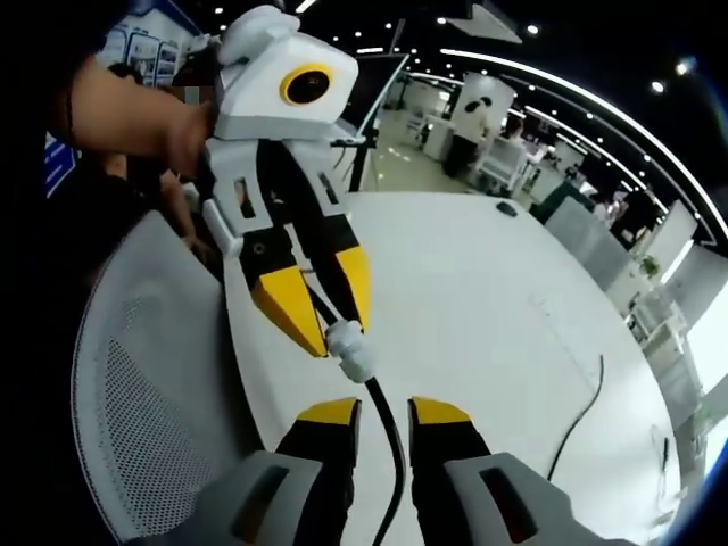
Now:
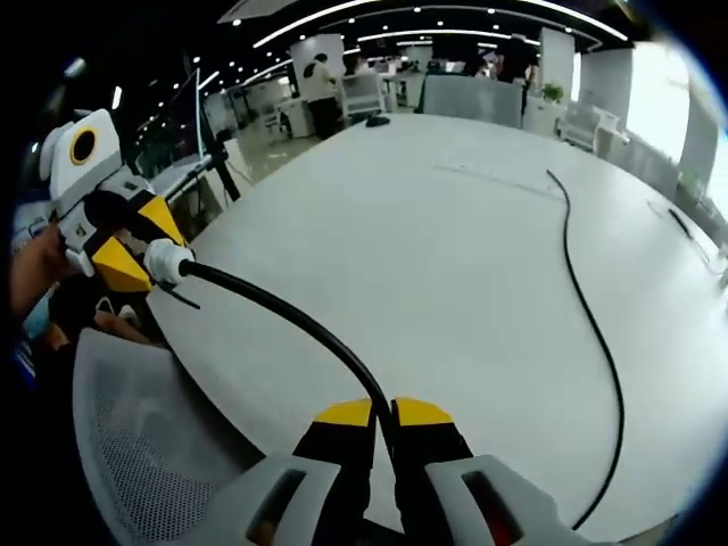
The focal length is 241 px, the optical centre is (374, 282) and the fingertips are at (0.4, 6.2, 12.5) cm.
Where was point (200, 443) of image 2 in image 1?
[214, 418]
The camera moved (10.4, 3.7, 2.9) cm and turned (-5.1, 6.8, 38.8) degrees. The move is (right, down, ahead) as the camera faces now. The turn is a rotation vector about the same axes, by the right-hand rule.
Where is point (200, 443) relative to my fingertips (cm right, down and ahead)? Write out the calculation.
Same point in image 1: (214, 418)
Lens distortion: too large to triangulate
Depth ≈ 16.6 cm
Right of the camera ≈ -19.0 cm
Down from the camera ≈ 17.6 cm
Offset = (right, down, depth) - fingertips = (-19.0, 17.6, 16.6) - (0.4, 6.2, 12.5) = (-19.4, 11.4, 4.1) cm
Is that point where the fingertips would close? no
